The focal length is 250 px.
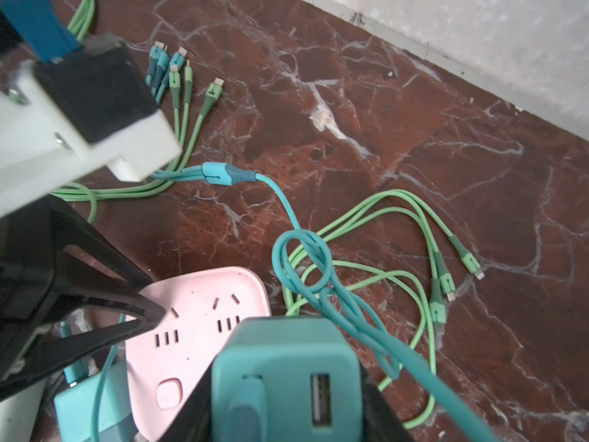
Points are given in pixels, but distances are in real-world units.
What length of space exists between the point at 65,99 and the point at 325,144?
0.183m

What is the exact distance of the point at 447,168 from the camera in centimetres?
23.3

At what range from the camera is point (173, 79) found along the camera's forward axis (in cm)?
22.2

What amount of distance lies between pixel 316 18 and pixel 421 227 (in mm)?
217

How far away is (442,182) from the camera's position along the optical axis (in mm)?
230

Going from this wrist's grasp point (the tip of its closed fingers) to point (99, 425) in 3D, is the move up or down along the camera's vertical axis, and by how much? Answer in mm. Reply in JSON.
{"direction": "down", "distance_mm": 72}

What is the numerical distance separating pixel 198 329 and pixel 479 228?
0.791 ft

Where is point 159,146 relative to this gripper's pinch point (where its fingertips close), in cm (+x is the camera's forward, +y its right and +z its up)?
(1.3, -5.4, 8.2)

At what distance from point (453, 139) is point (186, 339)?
0.897ft

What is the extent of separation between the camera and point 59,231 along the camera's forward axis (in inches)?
5.04

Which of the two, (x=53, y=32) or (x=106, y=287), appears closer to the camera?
(x=53, y=32)

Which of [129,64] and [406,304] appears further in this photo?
[406,304]

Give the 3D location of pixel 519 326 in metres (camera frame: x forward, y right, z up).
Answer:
(0.211, 0.183, -0.081)

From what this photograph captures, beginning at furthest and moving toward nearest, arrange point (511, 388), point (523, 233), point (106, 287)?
1. point (523, 233)
2. point (511, 388)
3. point (106, 287)

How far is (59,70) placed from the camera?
79 mm

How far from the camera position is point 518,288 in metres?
0.217

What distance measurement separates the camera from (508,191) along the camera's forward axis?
9.15 inches

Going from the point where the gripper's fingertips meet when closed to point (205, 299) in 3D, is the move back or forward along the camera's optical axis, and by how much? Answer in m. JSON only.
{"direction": "forward", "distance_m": 0.075}

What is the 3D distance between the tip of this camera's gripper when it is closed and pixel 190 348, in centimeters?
9.7

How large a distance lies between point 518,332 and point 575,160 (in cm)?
16.1

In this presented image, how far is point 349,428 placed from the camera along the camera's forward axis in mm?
65

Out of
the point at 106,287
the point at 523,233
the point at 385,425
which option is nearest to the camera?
the point at 385,425

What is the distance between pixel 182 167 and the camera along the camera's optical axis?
0.698 ft

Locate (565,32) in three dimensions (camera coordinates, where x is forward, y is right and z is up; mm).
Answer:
(224, 229, 150)

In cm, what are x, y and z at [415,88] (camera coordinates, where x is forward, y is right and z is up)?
(24.6, 11.5, 11.9)

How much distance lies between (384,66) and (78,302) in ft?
0.954

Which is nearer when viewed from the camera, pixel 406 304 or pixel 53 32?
pixel 53 32
